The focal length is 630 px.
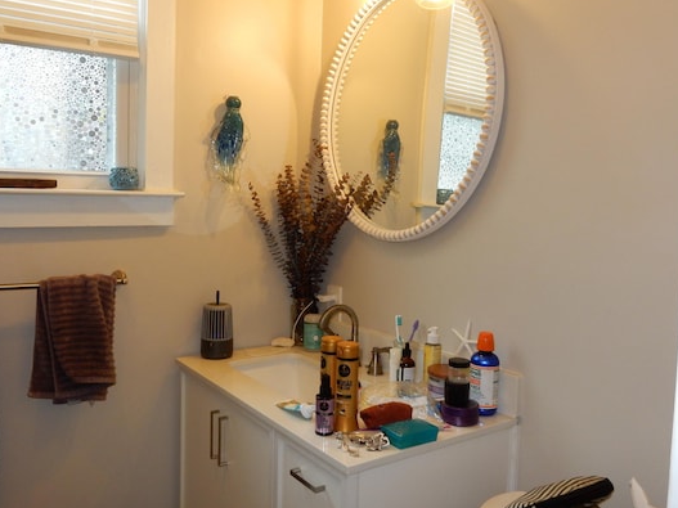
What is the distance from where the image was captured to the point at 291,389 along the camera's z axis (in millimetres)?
1997

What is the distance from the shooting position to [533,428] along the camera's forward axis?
1.47 metres

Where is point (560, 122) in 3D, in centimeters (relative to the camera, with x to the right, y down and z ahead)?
(48, -29, 138)

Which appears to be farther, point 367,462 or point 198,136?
point 198,136

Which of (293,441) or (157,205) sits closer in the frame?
(293,441)

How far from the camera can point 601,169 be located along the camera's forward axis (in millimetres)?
1314

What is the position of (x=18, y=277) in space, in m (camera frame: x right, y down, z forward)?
(-0.86, 0.06, 1.66)

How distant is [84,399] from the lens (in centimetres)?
166

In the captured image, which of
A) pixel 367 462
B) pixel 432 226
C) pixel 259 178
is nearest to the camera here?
pixel 367 462

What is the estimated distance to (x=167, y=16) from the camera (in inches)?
70.5

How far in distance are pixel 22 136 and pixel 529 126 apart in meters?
1.32

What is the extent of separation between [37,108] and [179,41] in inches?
17.5

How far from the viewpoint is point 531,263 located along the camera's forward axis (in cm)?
145

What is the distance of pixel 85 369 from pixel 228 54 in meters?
1.02

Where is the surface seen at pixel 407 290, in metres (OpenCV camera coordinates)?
(0.19, 0.10, 1.80)

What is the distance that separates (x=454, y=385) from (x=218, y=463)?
0.71m

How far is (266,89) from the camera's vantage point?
6.64 feet

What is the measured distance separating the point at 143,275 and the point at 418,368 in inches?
33.2

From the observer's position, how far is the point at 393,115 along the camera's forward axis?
178 centimetres

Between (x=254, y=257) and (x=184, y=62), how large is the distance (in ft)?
2.13

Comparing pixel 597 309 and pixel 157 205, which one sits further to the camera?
pixel 157 205

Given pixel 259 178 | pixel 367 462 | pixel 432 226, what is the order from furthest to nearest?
pixel 259 178, pixel 432 226, pixel 367 462

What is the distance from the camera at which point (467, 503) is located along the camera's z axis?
1.45m
